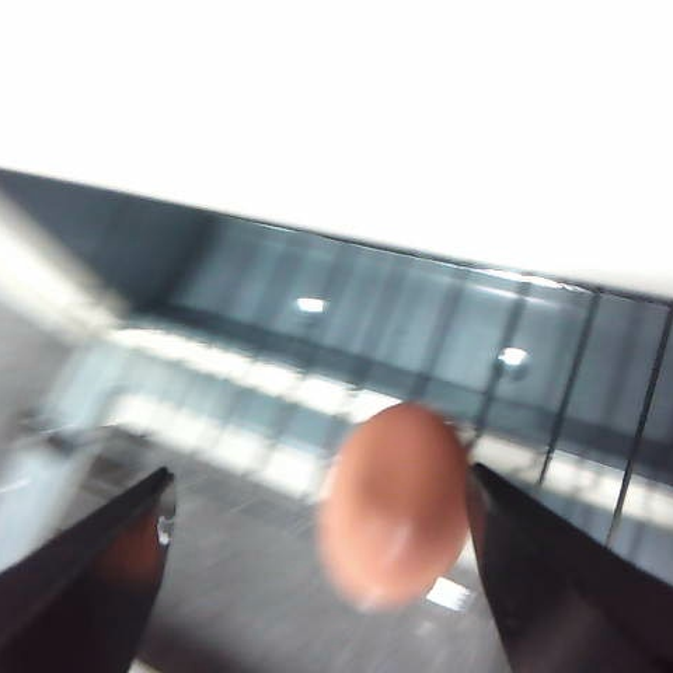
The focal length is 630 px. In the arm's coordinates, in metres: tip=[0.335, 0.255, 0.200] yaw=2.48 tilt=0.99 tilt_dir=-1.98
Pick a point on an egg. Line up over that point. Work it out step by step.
Egg: at (390, 532)
Going straight down, the gripper lands at: (410, 569)
Error right in the picture ≈ -0.004 m
Error up in the picture ≈ 0.010 m
Picture right, in the arm's axes = (cos(yaw), sin(yaw)) = (cos(2.48), sin(2.48)) = (-0.789, 0.614)
Picture up, in the arm's axes = (-sin(yaw), cos(yaw)) = (-0.614, -0.789)
Move = error right × picture right + error up × picture up = -0.004 × (-0.789, 0.614) + 0.010 × (-0.614, -0.789) = (-0.003, -0.010) m
New position = tip + move = (0.335, 0.255) + (-0.003, -0.010) = (0.332, 0.245) m
Length of the move = √((-0.003)² + (-0.010)²) = 0.010 m
Already lined up (within 0.02 m)? 0.010 < 0.02, so yes
